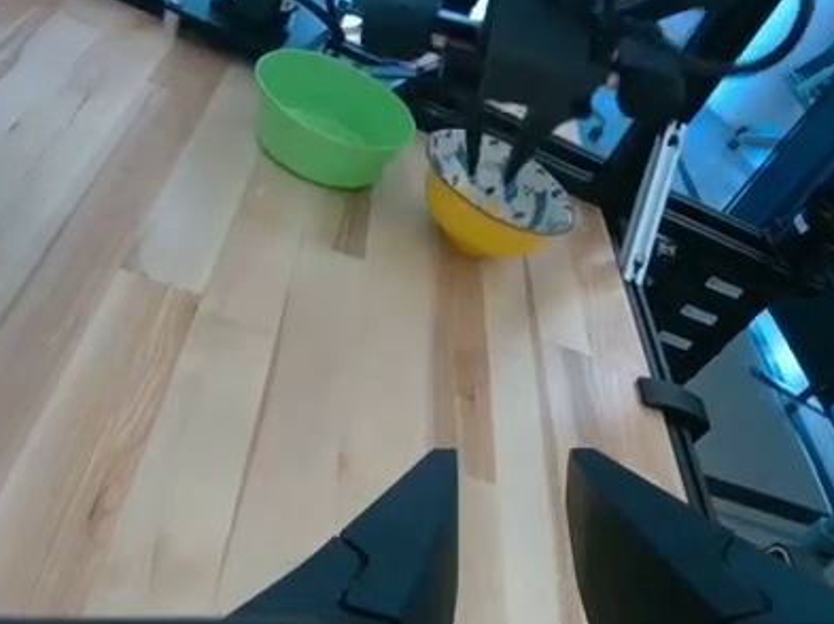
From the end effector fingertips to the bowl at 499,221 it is 39.0 cm.
